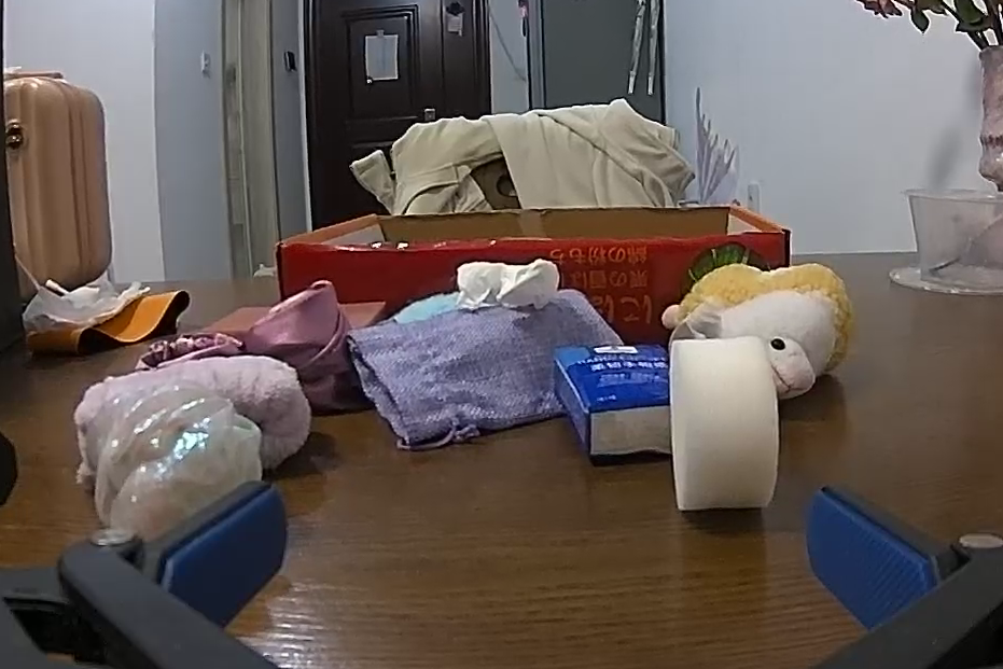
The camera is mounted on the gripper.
(1) If the arm reached for the image centre instead of the white foam roll, which way would it need to shift to reach the white foam roll, left or right?
Solution: Right.
(2) Which side should I shove the white foam roll from, right or left, so it slides out of the frame across the more distant side edge?
Solution: Right.
